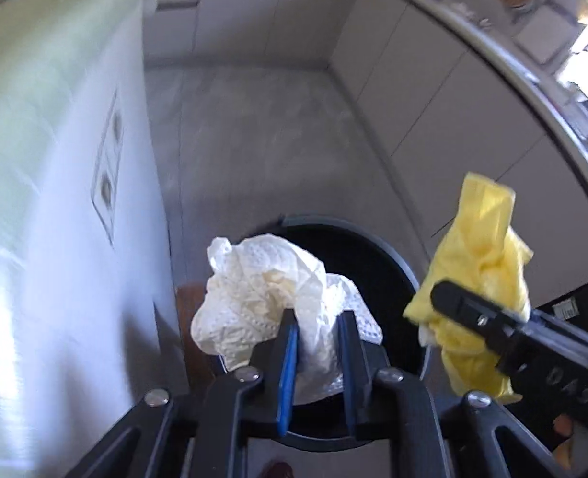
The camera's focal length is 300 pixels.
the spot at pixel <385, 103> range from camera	49.0 inches.
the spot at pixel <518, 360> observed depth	3.5 inches.
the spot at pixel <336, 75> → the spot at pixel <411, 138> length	30.4 inches.
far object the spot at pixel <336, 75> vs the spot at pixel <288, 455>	The spot at pixel <336, 75>.
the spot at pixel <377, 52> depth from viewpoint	46.9 inches.
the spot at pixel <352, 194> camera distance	48.2 inches.
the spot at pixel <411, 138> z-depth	44.7 inches.
